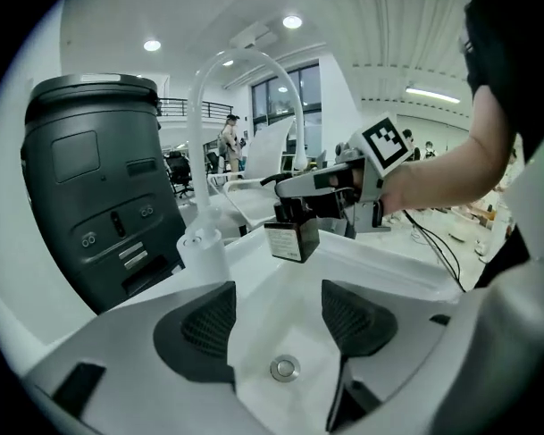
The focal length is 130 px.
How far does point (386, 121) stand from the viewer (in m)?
0.113

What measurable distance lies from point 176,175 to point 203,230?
371.6 centimetres

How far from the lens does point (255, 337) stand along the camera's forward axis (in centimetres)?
21.4

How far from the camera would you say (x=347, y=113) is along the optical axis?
2.796 metres

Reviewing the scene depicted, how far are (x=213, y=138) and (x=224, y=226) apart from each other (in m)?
6.211

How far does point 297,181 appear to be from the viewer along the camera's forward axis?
0.172 meters

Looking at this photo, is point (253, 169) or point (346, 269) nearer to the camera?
point (346, 269)

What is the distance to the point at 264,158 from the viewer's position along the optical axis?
0.766 metres

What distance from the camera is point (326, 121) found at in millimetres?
3213

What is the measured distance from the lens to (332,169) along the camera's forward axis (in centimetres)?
15.5

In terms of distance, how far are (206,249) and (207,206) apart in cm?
4.8

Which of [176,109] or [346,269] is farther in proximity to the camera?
[176,109]

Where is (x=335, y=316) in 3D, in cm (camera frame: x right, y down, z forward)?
(3.8, 6.2, 6.8)

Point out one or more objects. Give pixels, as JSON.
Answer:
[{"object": "dark bottle", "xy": [292, 240]}, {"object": "drain", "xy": [283, 369]}]

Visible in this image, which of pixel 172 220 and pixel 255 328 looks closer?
pixel 255 328

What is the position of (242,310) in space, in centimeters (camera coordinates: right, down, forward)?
(-4.8, 14.8, 19.0)

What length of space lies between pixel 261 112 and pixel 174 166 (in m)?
4.457

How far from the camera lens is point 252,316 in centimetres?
20.7
